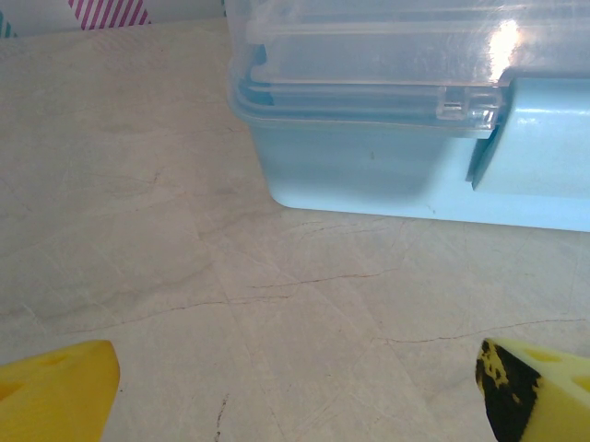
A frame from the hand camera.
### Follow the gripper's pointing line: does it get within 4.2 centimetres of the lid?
No.

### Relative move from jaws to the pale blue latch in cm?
Right by 9.1 centimetres, then up by 3.5 centimetres, then forward by 6.5 centimetres.

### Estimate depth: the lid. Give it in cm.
Approx. 13.4 centimetres.

